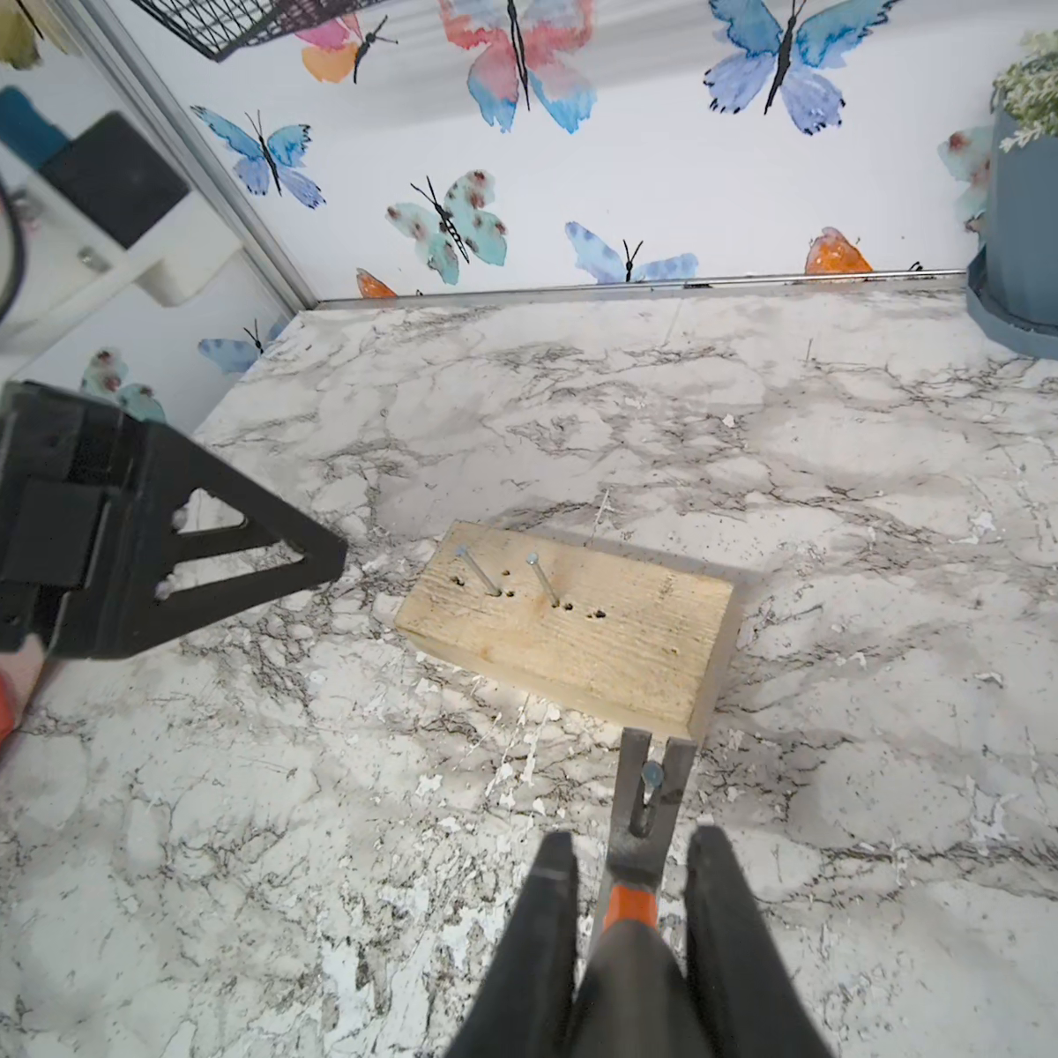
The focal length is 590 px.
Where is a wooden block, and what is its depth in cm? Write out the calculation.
Position in the image: (627, 651)
Edge pixels: (546, 696), (587, 548)
Size in the image = sqrt((587 - 546)^2 + (696 - 548)^2) = 154 px
Real size ≈ 8.4 cm
Distance = focal length * real size / size in the image = 590 * 8.4 / 154 = 32.2 cm
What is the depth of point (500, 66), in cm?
50.6
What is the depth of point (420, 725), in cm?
37.2
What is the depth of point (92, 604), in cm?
15.9
